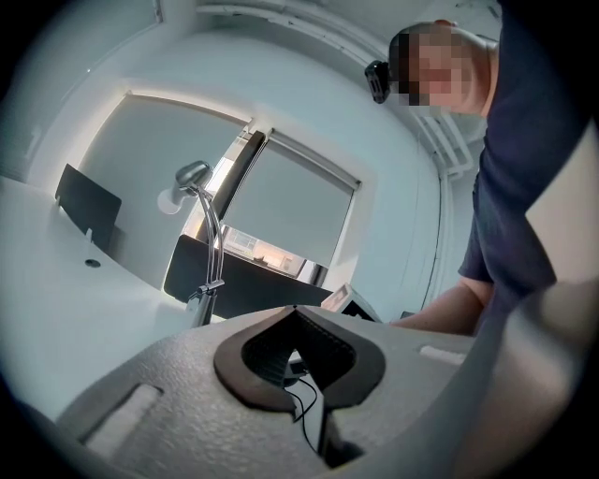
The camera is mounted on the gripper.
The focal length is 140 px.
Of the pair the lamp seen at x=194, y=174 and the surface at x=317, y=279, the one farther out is the surface at x=317, y=279.
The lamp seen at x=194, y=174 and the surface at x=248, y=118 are 83 cm apart.
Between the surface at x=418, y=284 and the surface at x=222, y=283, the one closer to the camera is the surface at x=222, y=283.
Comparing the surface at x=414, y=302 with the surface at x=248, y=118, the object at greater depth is the surface at x=414, y=302.
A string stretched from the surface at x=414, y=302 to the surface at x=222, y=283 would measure 146 cm.
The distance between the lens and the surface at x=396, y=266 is 88 cm.
